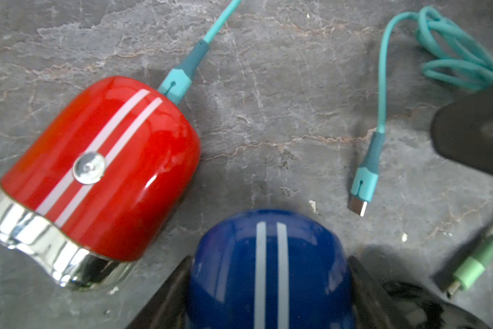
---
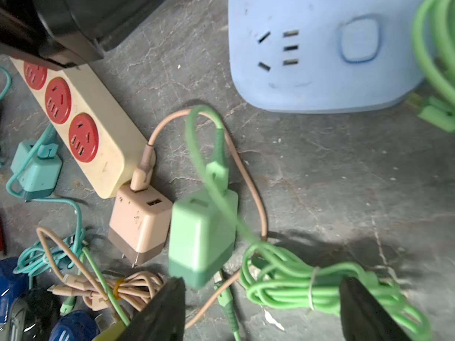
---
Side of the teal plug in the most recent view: left.
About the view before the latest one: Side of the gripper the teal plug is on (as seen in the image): right
